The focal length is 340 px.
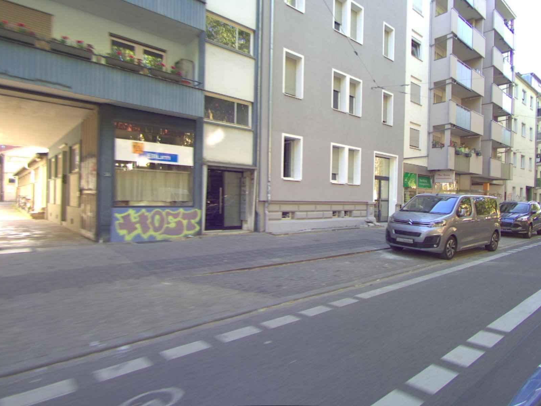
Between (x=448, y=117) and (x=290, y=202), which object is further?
(x=448, y=117)

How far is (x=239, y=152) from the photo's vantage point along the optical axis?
12491 millimetres

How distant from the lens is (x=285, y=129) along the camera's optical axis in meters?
13.6

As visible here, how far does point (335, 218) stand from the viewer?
622 inches

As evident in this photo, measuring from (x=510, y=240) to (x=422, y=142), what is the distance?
9267mm

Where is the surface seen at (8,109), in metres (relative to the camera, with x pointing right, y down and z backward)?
(-7.98, -2.74, -10.44)

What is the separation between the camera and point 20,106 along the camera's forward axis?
33.1 feet

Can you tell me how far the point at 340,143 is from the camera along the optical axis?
15.8 m

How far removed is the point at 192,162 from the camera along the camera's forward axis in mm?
11278

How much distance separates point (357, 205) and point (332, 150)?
3.16m

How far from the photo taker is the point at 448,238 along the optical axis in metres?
9.20

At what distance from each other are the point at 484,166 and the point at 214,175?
21.2 m

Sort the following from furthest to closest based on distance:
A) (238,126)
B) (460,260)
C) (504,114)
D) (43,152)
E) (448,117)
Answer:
1. (504,114)
2. (448,117)
3. (43,152)
4. (238,126)
5. (460,260)

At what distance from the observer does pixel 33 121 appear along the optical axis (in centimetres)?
1208

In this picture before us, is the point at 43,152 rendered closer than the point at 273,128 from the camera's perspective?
No

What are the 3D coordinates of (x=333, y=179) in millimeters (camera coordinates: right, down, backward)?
(3064, -1104, -16139)

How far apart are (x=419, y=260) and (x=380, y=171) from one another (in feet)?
38.5

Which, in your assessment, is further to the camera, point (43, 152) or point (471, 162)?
point (471, 162)

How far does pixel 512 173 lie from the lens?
28538 millimetres

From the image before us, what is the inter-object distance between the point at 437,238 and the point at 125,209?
8927 mm

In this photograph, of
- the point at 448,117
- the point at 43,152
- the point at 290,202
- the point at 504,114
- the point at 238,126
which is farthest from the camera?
the point at 504,114

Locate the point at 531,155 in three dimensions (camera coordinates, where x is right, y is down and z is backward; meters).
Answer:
(29.16, -5.12, -36.72)

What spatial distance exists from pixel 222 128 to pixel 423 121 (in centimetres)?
1502
